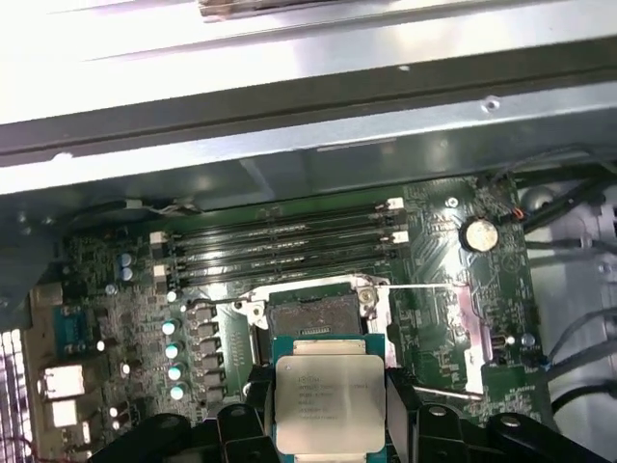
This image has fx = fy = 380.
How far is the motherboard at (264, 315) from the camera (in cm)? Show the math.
True size ≈ 30.9 cm
Endpoints: (53, 330), (532, 296)
Size in pixels = √((532 - 53)² + (330 - 296)²) = 480 px
Distance from the camera = focal length · true size / size in pixels = 380 · 30.9 / 480 = 24.5 cm
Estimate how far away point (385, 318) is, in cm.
24.3
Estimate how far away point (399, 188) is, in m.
0.25
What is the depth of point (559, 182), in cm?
26.4
